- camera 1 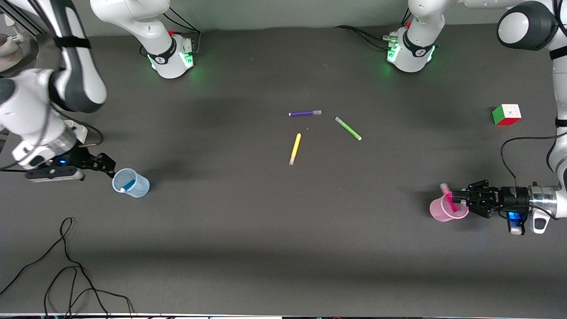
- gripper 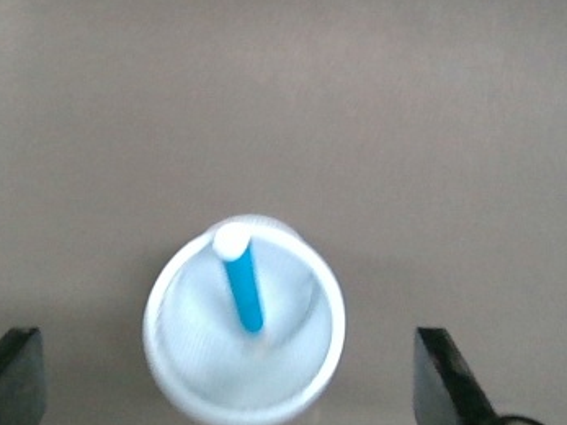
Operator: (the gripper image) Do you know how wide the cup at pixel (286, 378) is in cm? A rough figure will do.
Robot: 9
